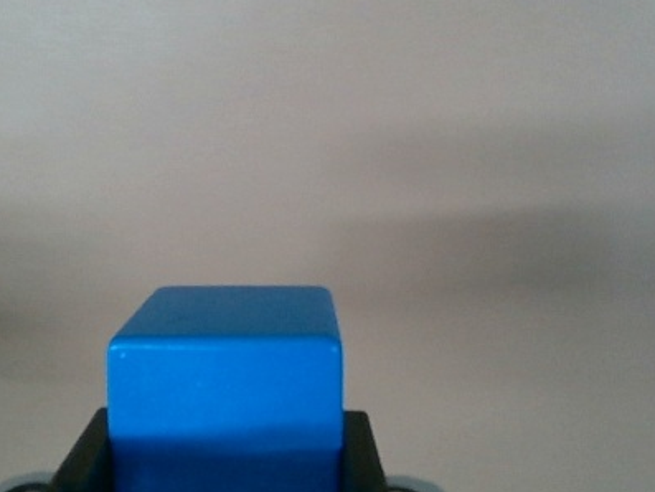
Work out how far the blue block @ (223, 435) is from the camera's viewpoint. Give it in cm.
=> 13.8
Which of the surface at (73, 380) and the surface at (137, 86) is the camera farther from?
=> surface at (73, 380)
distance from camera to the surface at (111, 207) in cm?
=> 43.3
